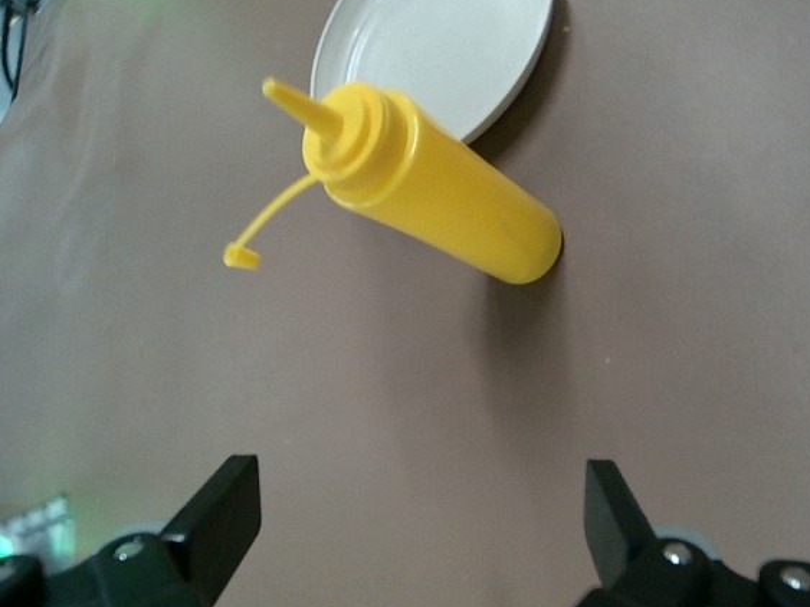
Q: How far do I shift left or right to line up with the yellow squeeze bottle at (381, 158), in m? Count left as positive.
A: +0.017
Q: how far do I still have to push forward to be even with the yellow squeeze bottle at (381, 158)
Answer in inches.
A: 1.5
